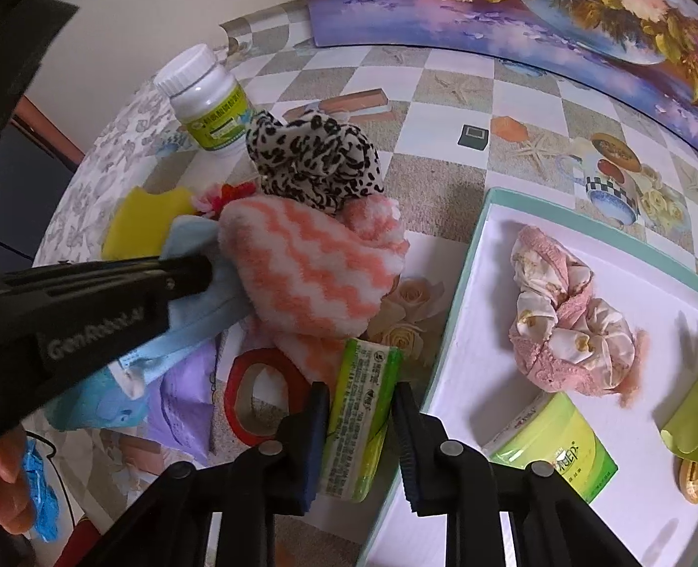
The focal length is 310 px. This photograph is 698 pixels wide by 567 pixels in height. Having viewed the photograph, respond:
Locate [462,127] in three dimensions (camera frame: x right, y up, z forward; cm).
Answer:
(8.5, 12.1, 19.9)

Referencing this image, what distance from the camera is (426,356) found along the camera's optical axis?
6.05 inches

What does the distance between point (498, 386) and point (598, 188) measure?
6.48 inches

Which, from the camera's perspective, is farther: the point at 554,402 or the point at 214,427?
the point at 214,427

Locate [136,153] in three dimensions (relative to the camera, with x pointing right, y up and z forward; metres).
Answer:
(-0.291, 0.186, 0.315)

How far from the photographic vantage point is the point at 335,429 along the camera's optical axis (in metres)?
0.102

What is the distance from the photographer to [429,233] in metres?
0.177

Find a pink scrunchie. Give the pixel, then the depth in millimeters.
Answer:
(564, 328), 114 millimeters

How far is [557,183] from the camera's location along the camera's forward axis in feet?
0.550

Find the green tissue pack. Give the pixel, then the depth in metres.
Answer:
[359,416], 0.103 metres

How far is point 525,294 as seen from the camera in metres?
0.128

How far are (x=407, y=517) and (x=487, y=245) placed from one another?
0.158m

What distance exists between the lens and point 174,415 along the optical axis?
5.62 inches

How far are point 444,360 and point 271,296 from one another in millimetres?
89

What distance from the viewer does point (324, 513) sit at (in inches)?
5.30

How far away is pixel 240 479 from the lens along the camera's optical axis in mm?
59

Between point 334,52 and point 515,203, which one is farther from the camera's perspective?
point 334,52

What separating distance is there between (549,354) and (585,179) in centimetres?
15.0
